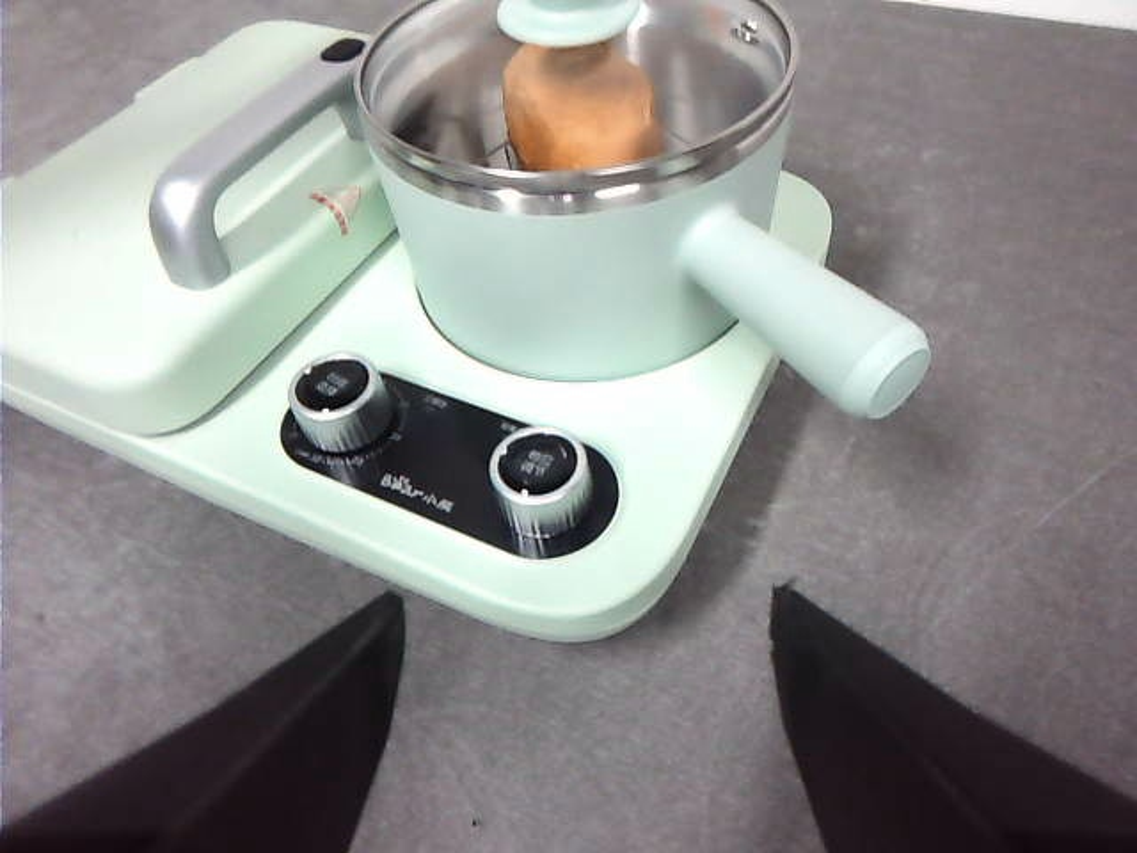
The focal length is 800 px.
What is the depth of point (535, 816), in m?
0.266
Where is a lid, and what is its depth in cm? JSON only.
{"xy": [720, 57], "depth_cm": 31.6}
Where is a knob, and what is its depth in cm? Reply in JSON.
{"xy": [341, 404], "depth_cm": 28.6}
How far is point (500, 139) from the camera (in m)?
0.350
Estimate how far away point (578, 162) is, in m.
0.287
